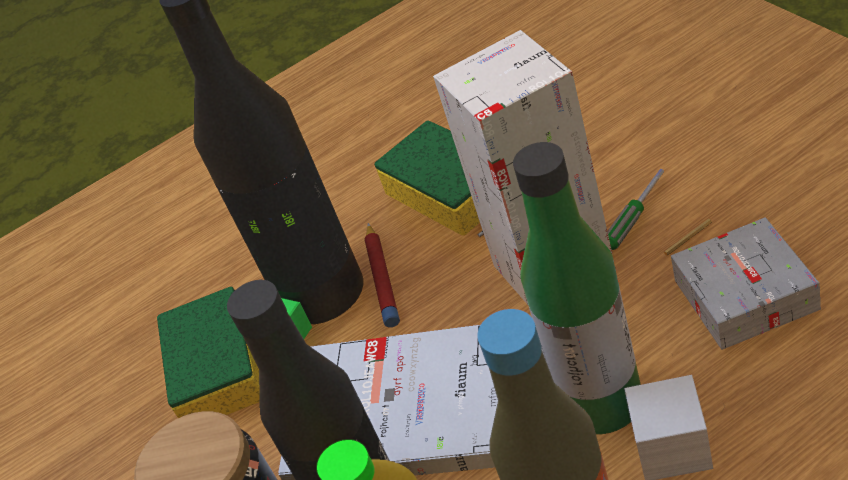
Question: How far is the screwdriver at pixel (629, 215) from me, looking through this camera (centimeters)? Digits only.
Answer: 93.7

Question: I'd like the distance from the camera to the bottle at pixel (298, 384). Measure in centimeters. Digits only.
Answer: 68.3

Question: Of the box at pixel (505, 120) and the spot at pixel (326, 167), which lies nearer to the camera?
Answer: box at pixel (505, 120)

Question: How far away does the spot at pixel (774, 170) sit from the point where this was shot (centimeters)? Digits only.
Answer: 94.9

